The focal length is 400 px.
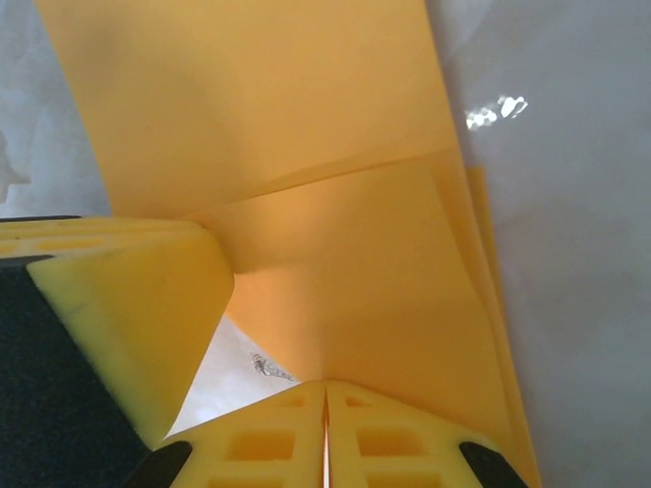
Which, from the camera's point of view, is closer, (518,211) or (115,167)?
(518,211)

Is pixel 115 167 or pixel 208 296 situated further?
pixel 115 167

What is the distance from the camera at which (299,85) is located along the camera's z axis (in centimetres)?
7.3

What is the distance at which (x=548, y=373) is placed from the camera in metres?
0.068

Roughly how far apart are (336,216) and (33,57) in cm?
10.2

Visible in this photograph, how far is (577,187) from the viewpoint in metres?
0.057

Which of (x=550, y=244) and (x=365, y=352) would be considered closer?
(x=550, y=244)

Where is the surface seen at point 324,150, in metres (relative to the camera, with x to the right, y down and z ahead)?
(0.000, -0.018, 0.074)

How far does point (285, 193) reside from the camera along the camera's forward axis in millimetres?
82

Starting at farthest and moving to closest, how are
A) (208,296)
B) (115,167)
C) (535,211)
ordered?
(115,167) → (208,296) → (535,211)

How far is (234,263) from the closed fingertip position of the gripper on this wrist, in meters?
0.039

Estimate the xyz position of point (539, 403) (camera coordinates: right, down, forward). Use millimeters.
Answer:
(38, 28, 71)

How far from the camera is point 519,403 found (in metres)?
0.072

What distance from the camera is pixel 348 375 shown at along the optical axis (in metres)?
0.090

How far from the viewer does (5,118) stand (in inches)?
5.07

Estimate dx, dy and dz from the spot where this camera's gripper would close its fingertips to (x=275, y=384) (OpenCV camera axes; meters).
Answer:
(-0.014, 0.001, 0.013)

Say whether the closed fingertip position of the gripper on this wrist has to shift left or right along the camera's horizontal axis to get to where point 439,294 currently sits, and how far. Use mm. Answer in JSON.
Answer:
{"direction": "right", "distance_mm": 20}

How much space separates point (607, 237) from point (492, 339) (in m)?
0.025

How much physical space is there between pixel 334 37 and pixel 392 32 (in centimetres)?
1.0

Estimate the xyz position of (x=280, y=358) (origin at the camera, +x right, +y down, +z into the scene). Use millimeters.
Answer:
(-12, 28, 101)

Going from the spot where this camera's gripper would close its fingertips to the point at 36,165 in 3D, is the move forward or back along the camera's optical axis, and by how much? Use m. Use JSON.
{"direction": "forward", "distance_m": 0.036}

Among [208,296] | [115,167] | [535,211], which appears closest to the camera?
[535,211]

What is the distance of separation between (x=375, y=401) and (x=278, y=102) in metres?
0.061

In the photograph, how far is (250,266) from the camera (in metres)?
0.094

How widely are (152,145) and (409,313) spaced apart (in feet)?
0.241

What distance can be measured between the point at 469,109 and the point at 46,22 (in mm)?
110

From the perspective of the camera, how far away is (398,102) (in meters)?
0.065
